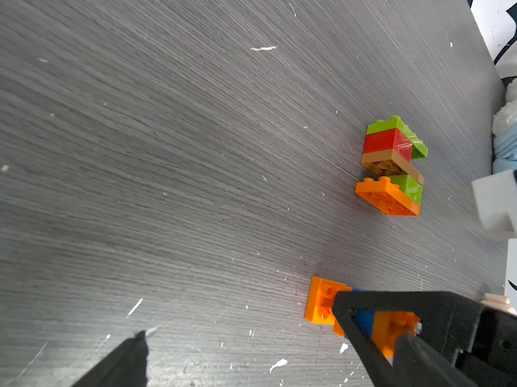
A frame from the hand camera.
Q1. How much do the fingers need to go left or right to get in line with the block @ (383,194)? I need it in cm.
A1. right 10.4 centimeters

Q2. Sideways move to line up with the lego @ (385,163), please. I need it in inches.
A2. right 4.3 inches

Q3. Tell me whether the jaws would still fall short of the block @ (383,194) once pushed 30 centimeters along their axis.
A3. nope

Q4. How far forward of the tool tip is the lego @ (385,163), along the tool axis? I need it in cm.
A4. 17.1 centimeters

